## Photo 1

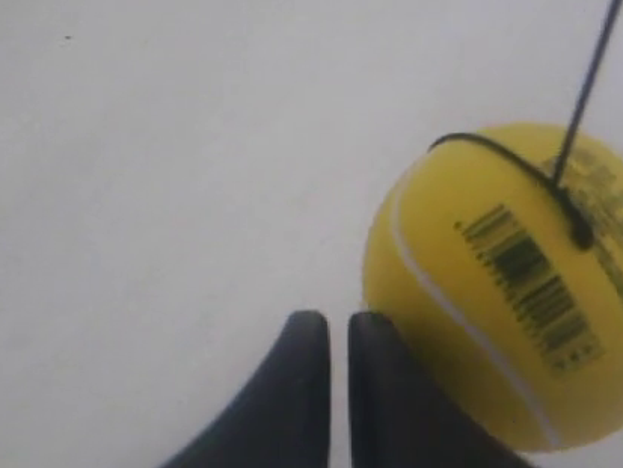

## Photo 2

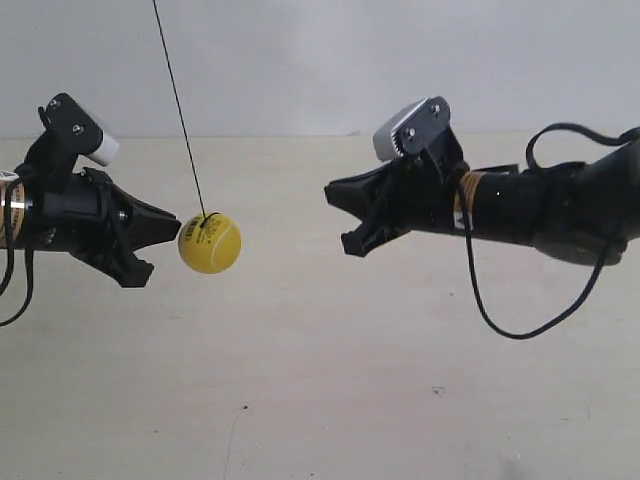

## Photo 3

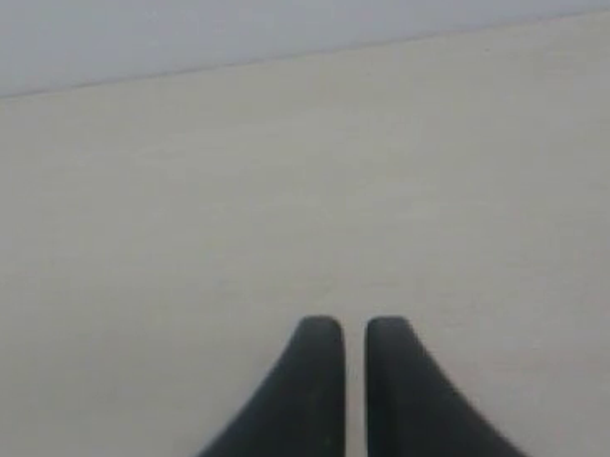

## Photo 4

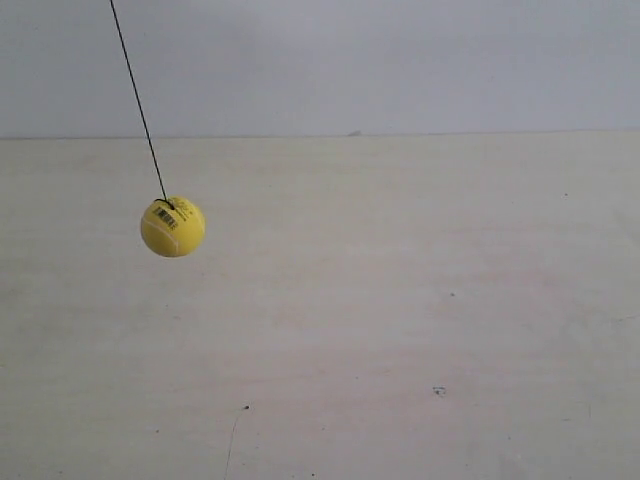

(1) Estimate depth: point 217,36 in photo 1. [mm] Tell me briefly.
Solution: About 332 mm from the camera.
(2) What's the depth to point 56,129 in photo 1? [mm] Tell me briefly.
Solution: 315 mm.
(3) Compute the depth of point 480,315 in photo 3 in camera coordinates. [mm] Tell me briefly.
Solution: About 388 mm from the camera.
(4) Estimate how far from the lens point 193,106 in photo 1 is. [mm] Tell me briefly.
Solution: Maybe 314 mm.
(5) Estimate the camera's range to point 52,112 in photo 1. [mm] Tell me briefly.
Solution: About 320 mm.
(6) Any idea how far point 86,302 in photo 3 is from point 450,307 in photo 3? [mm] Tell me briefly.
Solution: I get 196 mm.
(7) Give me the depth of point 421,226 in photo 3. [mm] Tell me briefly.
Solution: 455 mm.
